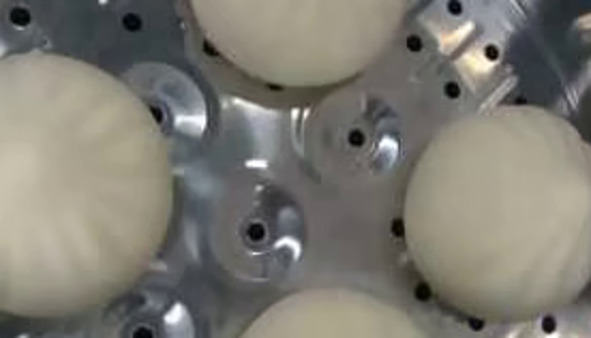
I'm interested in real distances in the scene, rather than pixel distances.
Between point (416, 86) and point (93, 90), what's the distance? Answer: 12.0 cm
Please estimate how far point (168, 84) lies from point (273, 41). Answer: 4.1 cm
Point (416, 86) — depth? Answer: 26.7 cm
Is point (93, 90) or point (230, 80) the nearer one? Answer: Point (93, 90)
From where this photo was taken, how far away is point (273, 41)? Answer: 23.0 cm
What's the camera depth reading for point (168, 84)? Answer: 24.5 cm
